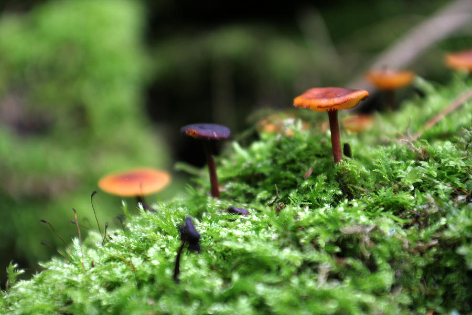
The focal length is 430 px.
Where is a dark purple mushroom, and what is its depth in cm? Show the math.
Location: (206, 138)
Opposite edges: (203, 123), (218, 197)
Size in the image = √((218 − 203)² + (197 − 123)²) = 76 px
Real size ≈ 2.1 cm
Depth = focal length × real size / size in the image = 430 × 2.1 / 76 = 11.9 cm
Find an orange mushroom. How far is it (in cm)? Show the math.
Location: (332, 107)
Opposite edges: (325, 87), (342, 158)
Size in the image = √((342 − 325)² + (158 − 87)²) = 73 px
Real size ≈ 1.9 cm
Depth = focal length × real size / size in the image = 430 × 1.9 / 73 = 11.2 cm
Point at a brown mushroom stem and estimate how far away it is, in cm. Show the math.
Location: (212, 169)
Opposite edges: (206, 140), (217, 197)
Size in the image = √((217 − 206)² + (197 − 140)²) = 58 px
Real size ≈ 1.7 cm
Depth = focal length × real size / size in the image = 430 × 1.7 / 58 = 12.6 cm
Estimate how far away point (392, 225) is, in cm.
9.5
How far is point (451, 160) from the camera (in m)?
0.11
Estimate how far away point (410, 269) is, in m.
0.09
